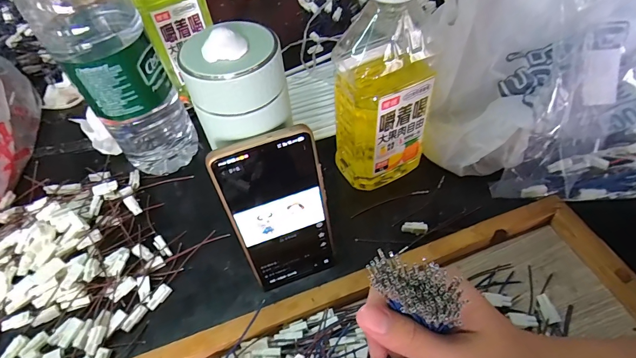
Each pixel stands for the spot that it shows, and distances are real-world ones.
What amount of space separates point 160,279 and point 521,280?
36.3 cm

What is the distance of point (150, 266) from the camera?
376 millimetres

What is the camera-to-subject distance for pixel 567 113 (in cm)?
37.7

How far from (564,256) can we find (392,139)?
0.689ft

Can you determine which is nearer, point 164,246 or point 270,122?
point 270,122

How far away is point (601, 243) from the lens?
0.344 meters

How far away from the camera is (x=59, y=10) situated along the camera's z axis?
0.323 meters

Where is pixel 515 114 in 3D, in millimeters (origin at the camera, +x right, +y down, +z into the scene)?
(217, -70, 398)

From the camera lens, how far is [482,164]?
1.380 ft

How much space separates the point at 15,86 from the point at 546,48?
71.7 centimetres

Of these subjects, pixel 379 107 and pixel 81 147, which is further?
pixel 81 147

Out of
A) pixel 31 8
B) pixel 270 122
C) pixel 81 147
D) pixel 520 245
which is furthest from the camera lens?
pixel 81 147

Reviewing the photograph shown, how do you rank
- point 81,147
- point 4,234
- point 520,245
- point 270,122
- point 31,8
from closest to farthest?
1. point 270,122
2. point 31,8
3. point 520,245
4. point 4,234
5. point 81,147

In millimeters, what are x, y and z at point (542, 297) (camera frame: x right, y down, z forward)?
(206, 109, 327)

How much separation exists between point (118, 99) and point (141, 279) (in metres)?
0.184

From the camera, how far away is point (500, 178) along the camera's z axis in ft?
1.366

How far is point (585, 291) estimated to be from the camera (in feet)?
1.102

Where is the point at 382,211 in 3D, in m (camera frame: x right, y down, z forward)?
(0.076, 0.039, 0.427)

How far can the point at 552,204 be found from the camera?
379 mm

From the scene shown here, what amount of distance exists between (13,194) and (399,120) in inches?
19.40

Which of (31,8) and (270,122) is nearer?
(270,122)

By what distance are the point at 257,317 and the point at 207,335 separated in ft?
0.153

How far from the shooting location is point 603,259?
0.337 metres
